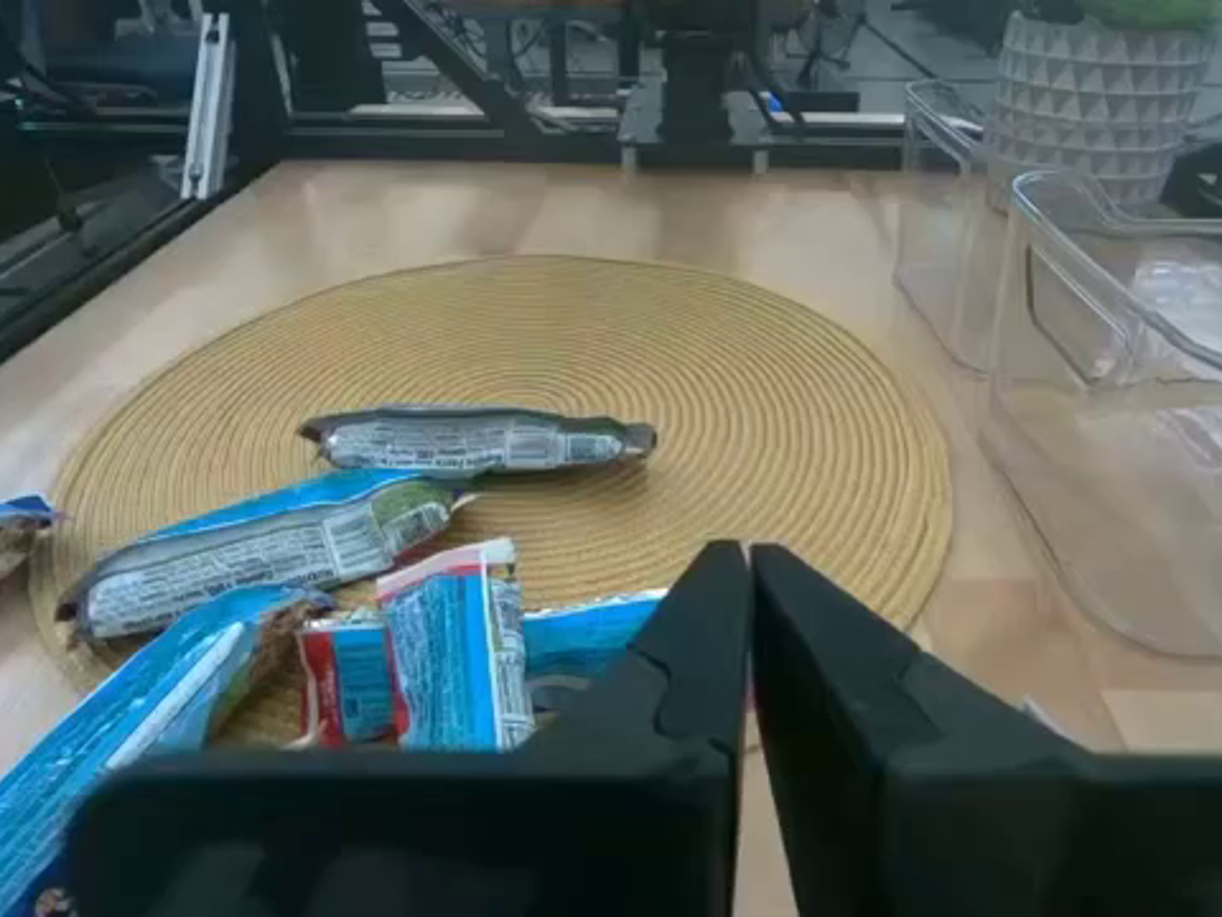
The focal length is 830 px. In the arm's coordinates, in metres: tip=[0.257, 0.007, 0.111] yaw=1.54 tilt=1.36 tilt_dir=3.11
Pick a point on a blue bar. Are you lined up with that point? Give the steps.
Blue bar: pixel (400, 648)
Spot straight below the gripper: below the picture
Error right in the picture: about -0.079 m
Error up in the picture: about 0.076 m
Picture right, in the arm's axes = (cos(yaw), sin(yaw)) = (cos(1.54), sin(1.54)) = (0.031, 1.000)
Picture up, in the arm's axes = (-sin(yaw), cos(yaw)) = (-1.000, 0.031)
Move = error right * picture right + error up * picture up = -0.079 * (0.031, 1.000) + 0.076 * (-1.000, 0.031) = (-0.078, -0.077) m
New position = tip + move = (0.257, 0.007) + (-0.078, -0.077) = (0.179, -0.070) m
Distance to move = sqrt((-0.078)^2 + (-0.077)^2) = 0.110 m
Lined up (within 0.02 m)? 0.110 >= 0.02, so no
